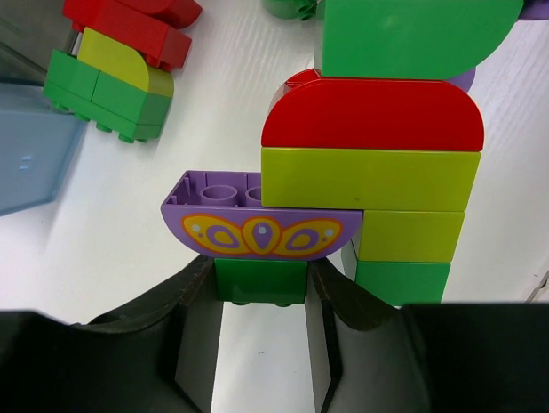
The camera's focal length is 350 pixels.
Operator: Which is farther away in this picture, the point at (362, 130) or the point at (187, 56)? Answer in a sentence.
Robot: From the camera's viewpoint, the farther of the point at (362, 130) and the point at (187, 56) is the point at (187, 56).
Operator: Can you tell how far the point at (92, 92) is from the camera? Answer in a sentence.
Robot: The depth of the point at (92, 92) is 204 millimeters.
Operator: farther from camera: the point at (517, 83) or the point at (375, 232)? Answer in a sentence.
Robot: Looking at the point at (517, 83) and the point at (375, 232), the one further back is the point at (517, 83).
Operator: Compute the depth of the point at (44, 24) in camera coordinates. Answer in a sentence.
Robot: The range from the camera to the point at (44, 24) is 232 millimeters.
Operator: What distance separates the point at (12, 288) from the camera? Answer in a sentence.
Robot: The distance from the camera to the point at (12, 288) is 282 millimeters.
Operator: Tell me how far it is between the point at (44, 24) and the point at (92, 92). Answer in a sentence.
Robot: The straight-line distance between the point at (44, 24) and the point at (92, 92) is 76 millimeters.
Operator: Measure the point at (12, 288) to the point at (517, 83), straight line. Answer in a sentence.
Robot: The 3D distance between the point at (12, 288) and the point at (517, 83) comes to 384 millimeters.
